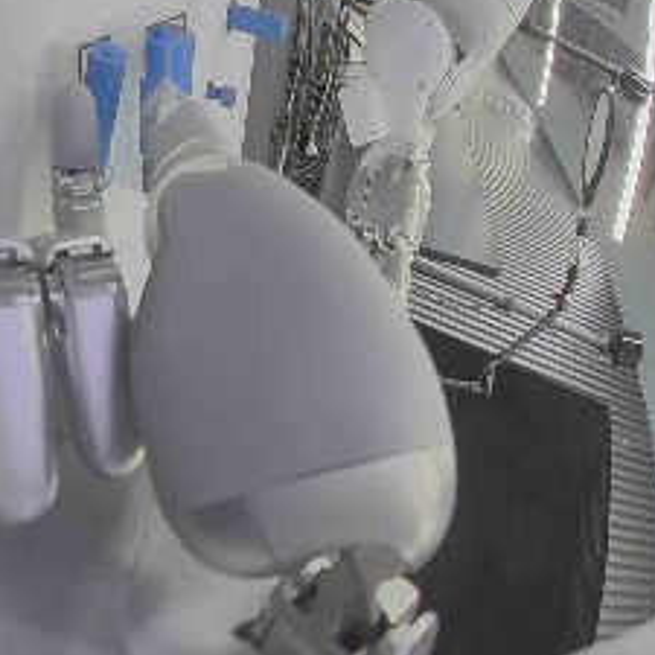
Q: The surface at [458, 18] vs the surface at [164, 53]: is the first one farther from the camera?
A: yes
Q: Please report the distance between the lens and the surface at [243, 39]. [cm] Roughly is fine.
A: I'd say 29 centimetres.
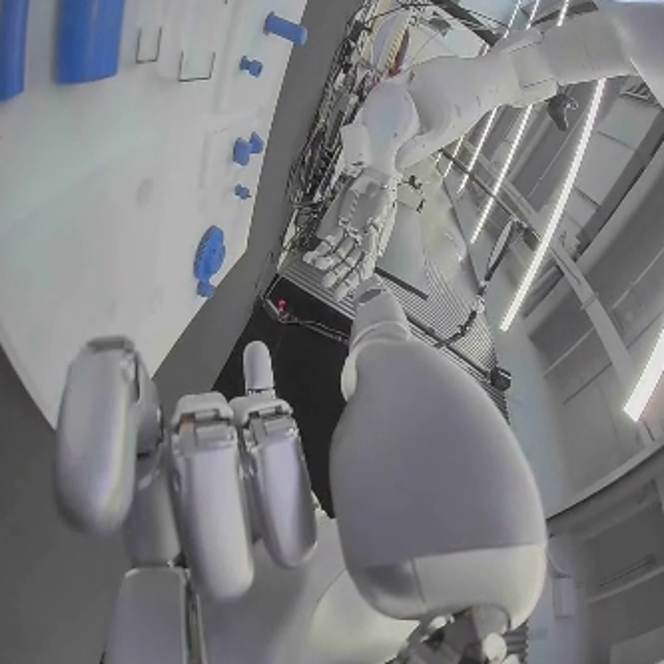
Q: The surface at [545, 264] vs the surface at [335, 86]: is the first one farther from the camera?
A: yes
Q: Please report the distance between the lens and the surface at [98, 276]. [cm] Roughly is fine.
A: I'd say 15 centimetres.
